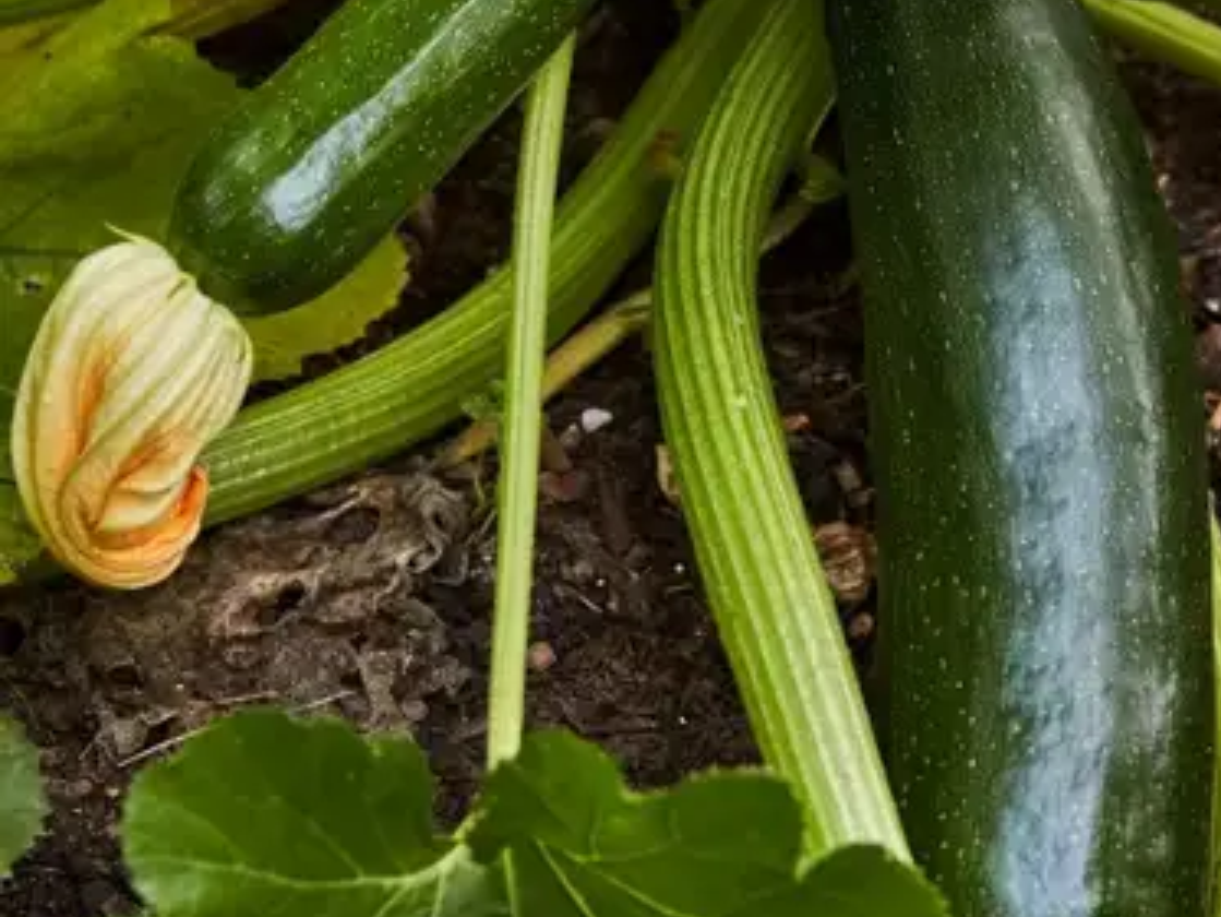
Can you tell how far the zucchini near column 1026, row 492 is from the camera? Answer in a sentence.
Seen from the camera, the zucchini near column 1026, row 492 lies at a depth of 29.6 in.
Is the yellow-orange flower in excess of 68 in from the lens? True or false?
false
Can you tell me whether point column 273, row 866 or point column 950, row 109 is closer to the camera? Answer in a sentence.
Between point column 273, row 866 and point column 950, row 109, the lens is nearest to point column 273, row 866.
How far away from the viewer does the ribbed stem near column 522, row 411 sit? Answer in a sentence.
From the viewpoint of this photo, the ribbed stem near column 522, row 411 is 28.7 in away.
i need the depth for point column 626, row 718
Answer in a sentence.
Point column 626, row 718 lies at roughly 32.0 in from the camera.
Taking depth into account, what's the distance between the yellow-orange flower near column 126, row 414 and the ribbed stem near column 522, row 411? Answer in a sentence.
Going straight from the yellow-orange flower near column 126, row 414 to the ribbed stem near column 522, row 411 covers 2.9 in.
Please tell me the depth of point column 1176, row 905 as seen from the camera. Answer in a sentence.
From the viewpoint of this photo, point column 1176, row 905 is 29.0 in away.
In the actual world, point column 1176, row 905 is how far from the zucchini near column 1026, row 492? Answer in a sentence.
The segment joining point column 1176, row 905 and the zucchini near column 1026, row 492 has a length of 3.2 in.
